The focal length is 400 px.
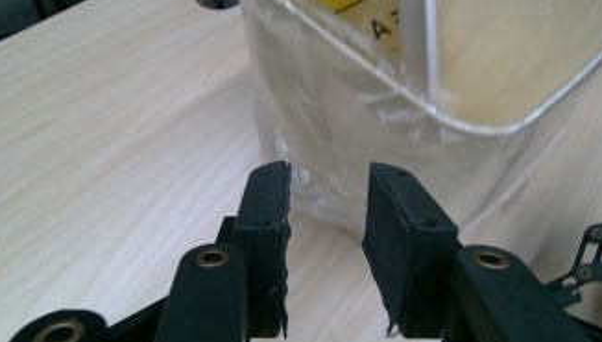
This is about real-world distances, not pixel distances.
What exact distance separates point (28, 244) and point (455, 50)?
0.329 m

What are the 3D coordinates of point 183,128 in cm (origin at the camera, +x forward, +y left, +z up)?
(32.2, 9.5, 3.4)

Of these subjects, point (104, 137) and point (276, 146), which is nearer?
point (276, 146)

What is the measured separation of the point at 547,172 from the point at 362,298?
0.628ft

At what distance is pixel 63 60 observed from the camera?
353 mm

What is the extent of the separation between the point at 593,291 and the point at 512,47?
176mm

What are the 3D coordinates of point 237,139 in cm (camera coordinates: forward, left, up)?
(32.0, 5.1, 2.5)

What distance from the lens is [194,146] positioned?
31.3 centimetres

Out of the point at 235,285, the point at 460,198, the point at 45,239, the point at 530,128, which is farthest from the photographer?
the point at 45,239

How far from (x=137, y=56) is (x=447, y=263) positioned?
14.11 inches

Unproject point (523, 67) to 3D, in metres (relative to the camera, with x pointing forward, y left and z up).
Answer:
(0.272, -0.150, 0.070)

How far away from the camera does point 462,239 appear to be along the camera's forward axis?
0.285 m

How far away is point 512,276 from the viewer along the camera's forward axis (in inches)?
2.64

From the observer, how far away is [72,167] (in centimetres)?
29.3

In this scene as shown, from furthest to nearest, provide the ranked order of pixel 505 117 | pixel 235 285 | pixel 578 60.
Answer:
pixel 505 117 → pixel 578 60 → pixel 235 285

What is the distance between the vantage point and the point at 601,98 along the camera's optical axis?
37.9 centimetres

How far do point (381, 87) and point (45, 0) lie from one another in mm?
1633

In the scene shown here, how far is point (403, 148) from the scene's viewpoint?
0.560 feet

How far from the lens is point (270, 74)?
21.6 centimetres

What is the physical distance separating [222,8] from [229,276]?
0.406m

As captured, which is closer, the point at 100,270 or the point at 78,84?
the point at 100,270

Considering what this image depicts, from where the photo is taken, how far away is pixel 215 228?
0.277 meters

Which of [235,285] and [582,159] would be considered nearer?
[235,285]
